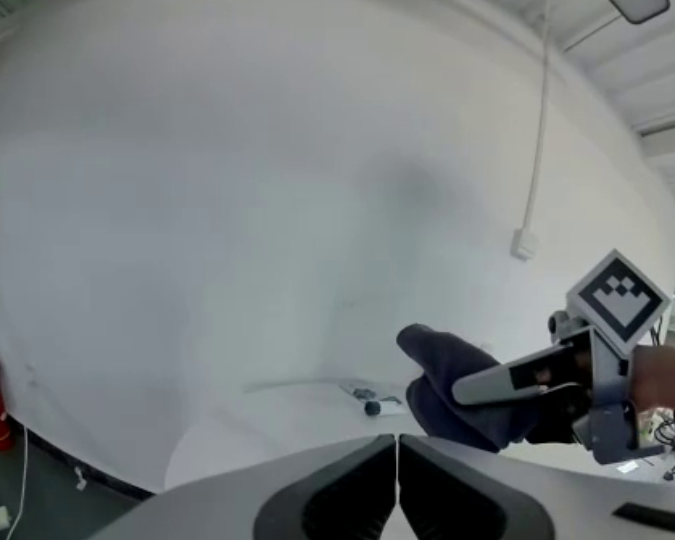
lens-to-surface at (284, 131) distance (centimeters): 68
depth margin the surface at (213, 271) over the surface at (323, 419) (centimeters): 22
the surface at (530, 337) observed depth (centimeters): 71
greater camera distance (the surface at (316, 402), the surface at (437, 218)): surface at (437, 218)
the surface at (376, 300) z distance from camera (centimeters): 68
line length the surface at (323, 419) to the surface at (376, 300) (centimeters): 35
